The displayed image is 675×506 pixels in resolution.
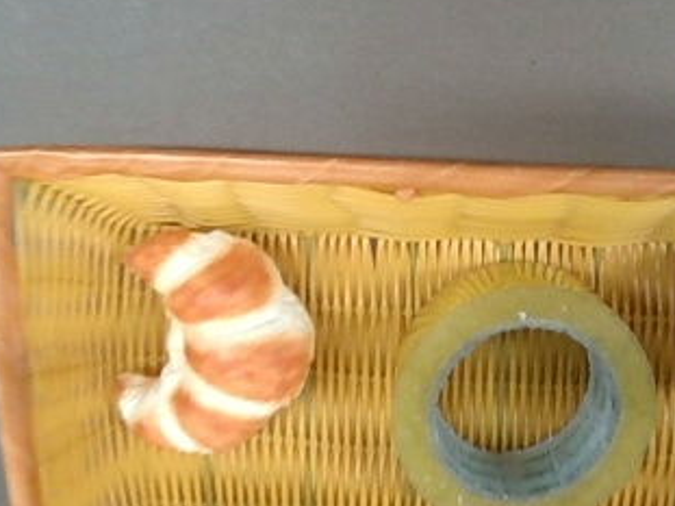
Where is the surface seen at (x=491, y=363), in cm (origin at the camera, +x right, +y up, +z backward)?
(7.3, -5.2, -39.1)

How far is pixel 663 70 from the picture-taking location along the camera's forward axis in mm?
364

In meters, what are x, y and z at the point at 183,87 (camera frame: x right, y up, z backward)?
(-0.066, 0.071, -0.382)

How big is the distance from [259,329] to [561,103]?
6.48 inches

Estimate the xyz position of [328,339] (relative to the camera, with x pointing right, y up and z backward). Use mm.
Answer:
(-3, -41, -393)

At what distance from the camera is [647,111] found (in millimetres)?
368

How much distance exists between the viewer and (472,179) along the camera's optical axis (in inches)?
12.48

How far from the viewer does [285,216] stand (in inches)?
14.44

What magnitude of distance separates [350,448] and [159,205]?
0.145 meters

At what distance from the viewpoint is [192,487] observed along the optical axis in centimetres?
40.9

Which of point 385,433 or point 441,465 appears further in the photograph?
point 385,433

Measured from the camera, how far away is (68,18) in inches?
14.96

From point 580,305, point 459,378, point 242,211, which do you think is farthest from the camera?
point 459,378

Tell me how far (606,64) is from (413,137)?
0.091m

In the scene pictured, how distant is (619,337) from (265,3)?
0.205m

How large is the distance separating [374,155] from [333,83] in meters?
0.036

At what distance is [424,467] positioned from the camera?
349 millimetres

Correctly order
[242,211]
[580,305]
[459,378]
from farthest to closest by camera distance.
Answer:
[459,378] > [242,211] > [580,305]

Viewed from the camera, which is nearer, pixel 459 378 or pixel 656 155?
pixel 656 155

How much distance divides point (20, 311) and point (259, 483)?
5.42 inches

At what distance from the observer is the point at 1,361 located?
1.126 ft

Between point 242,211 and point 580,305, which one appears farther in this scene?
point 242,211

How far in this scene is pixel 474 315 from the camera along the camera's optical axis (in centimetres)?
33.6
